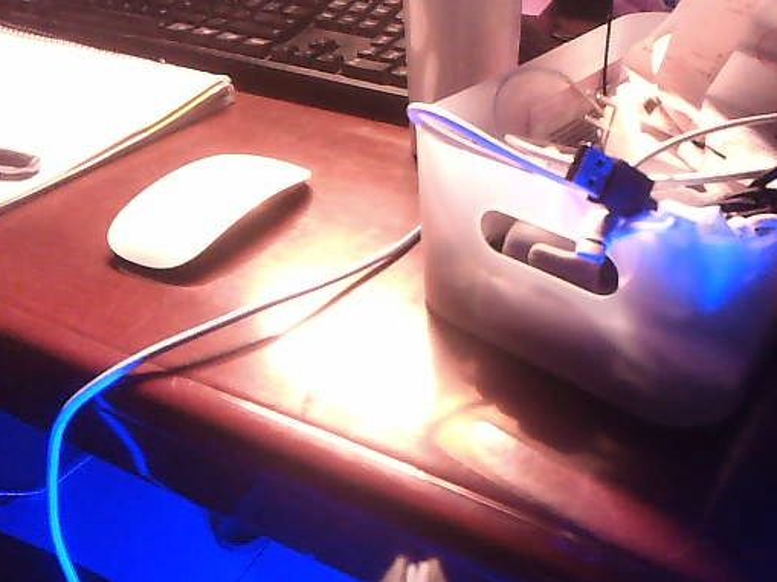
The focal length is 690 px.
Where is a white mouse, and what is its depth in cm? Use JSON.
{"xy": [206, 208], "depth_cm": 37.0}
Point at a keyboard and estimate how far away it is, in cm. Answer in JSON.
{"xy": [212, 9], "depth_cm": 58.5}
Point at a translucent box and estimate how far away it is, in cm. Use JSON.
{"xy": [657, 307], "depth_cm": 23.4}
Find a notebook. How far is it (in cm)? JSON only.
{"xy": [75, 103], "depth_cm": 48.0}
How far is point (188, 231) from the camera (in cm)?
35.4
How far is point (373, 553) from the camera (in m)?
0.25
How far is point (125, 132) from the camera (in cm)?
44.7
